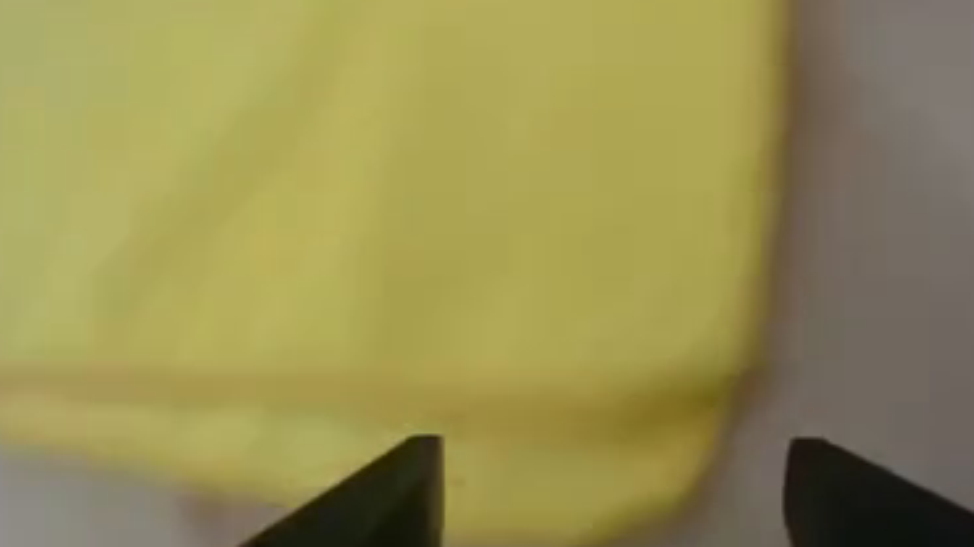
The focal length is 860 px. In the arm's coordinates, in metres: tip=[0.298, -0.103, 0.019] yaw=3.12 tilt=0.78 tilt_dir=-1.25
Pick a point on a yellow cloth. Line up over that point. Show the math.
Yellow cloth: at (243, 153)
Spot straight below the gripper: (678, 521)
Error right in the image ≈ -0.088 m
Error up in the image ≈ 0.082 m
Image right, in the arm's axes = (cos(yaw), sin(yaw)) = (cos(3.12), sin(3.12)) = (-1.000, 0.022)
Image up, in the arm's axes = (-sin(yaw), cos(yaw)) = (-0.022, -1.000)
Move = error right × image right + error up × image up = -0.088 × (-1.000, 0.022) + 0.082 × (-0.022, -1.000) = (0.086, -0.084) m
Goal = tip + move = (0.298, -0.103) + (0.086, -0.084) = (0.384, -0.187) m
Distance to move = √(0.086² + (-0.084)²) = 0.120 m
Lined up already (within 0.02 m)? 0.120 ≥ 0.02, so no
